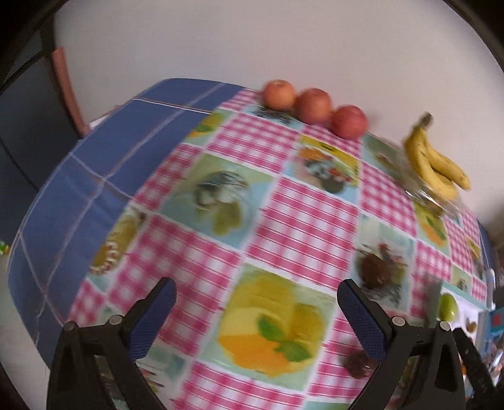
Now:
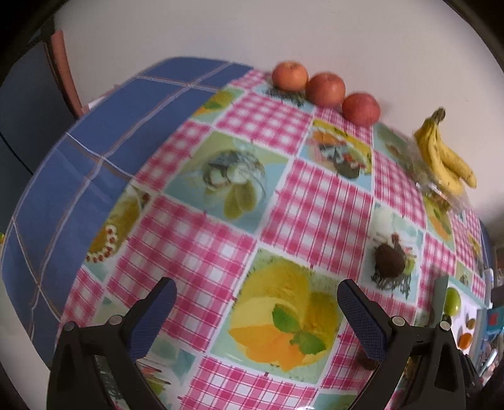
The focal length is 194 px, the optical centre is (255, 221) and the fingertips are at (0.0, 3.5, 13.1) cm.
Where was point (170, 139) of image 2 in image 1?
[165, 162]
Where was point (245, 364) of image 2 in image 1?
[232, 370]
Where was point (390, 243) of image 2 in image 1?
[377, 254]
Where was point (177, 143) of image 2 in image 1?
[171, 165]
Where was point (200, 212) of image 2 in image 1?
[191, 230]
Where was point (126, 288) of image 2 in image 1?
[125, 298]
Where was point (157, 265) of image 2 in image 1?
[153, 278]
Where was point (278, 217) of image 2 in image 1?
[263, 233]
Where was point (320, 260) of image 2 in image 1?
[305, 273]
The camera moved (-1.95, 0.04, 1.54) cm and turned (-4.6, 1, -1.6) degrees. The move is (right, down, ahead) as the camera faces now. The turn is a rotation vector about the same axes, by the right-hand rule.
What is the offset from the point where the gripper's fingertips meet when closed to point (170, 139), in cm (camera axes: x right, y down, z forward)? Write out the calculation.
In image 1: (165, 162)
Lens distortion: noticeable, but triangulation still works here
Without the rotation = (165, 162) rotated by (4.6, -1, 1.6) degrees = (160, 141)
Disparity in x = 160 − 170 = -10 px
Pixels from centre = 160 − 255 = -95 px
Depth = (focal length × move right − pixels from centre × move ahead) ÷ disparity = (194 × (-1.95) − (-95) × 1.54) ÷ (-10) = (-378.3 − (-146.3)) ÷ (-10) = -232 ÷ (-10) = 23.2 cm
Right of the camera ≈ -11.7 cm
Down from the camera ≈ -11.4 cm
From the fingertips = (right, down, depth) − fingertips = (-11.7, -11.4, 23.2) − (0.0, 3.5, 13.1) = (-11.7, -14.9, 10.1) cm
Between the fingers? no
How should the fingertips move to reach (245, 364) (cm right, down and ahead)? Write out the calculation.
In image 1: (232, 370)
Lens distortion: too large to triangulate
Estimated depth ≈ 14.4 cm
Right of the camera ≈ -0.9 cm
Down from the camera ≈ 13.2 cm
From the fingertips = (right, down, depth) − fingertips = (-0.9, 13.2, 14.4) − (0.0, 3.5, 13.1) = (-0.9, 9.7, 1.3) cm
Between the fingers? no
